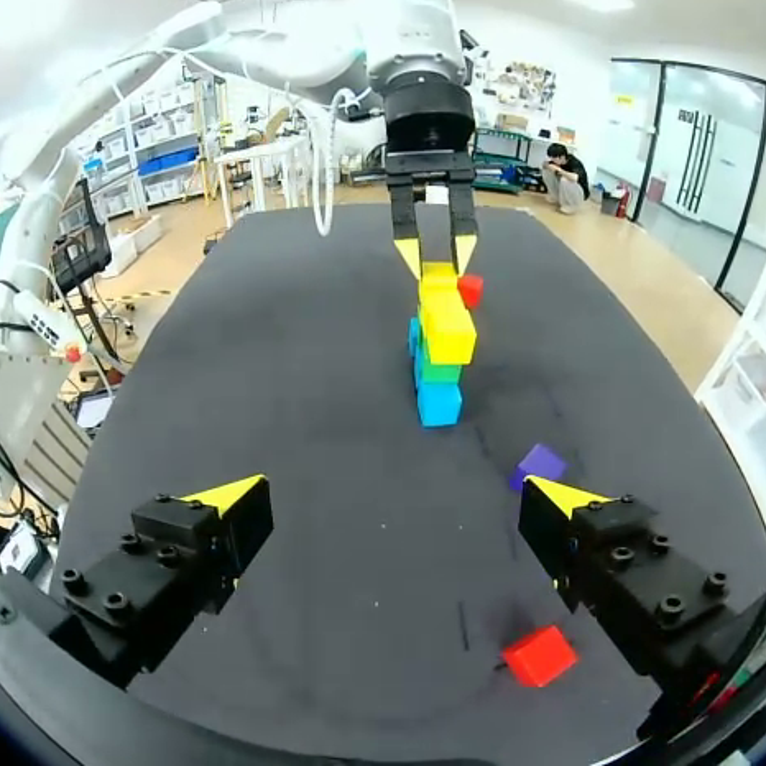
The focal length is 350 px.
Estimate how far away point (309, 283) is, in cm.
45.7
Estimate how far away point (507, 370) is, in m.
0.346
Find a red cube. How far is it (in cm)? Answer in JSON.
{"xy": [469, 285], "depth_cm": 41.3}
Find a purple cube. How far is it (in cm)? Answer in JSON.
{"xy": [541, 462], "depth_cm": 23.2}
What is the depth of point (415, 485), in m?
0.249
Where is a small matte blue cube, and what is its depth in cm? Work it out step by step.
Pixel: (439, 400)
Opposite edges: (418, 405), (461, 405)
Size in pixels = 461 − 418 = 43 px
True size ≈ 3.5 cm
Depth = focal length × true size / size in pixels = 350 × 3.5 / 43 = 28.5 cm
